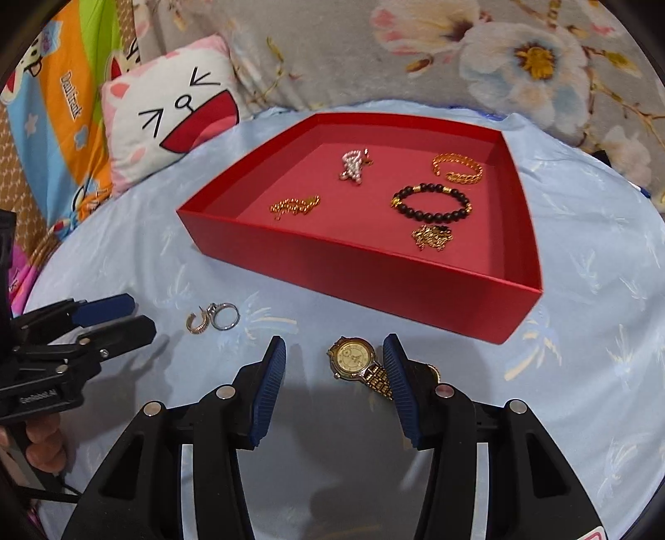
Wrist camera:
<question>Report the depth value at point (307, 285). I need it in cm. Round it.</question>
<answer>16 cm</answer>
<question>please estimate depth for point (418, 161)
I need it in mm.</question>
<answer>261 mm</answer>
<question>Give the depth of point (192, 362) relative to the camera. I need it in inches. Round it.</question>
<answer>5 in</answer>
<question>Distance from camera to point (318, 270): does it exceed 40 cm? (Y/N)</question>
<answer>N</answer>
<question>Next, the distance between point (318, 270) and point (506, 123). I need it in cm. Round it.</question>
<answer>37 cm</answer>
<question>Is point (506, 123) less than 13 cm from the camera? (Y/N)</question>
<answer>N</answer>
